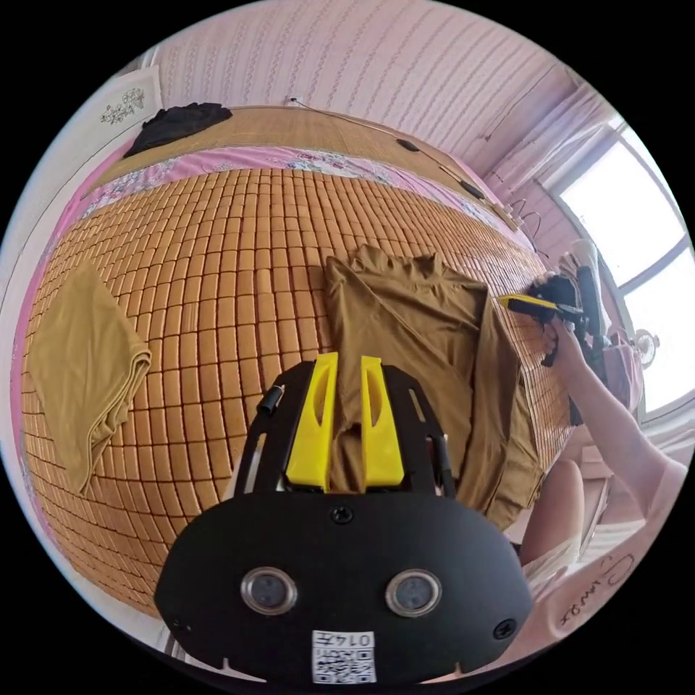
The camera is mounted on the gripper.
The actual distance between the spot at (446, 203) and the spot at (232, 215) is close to 72.9 cm.
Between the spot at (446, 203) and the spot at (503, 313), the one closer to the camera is the spot at (503, 313).
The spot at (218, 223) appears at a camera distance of 26.8 cm.
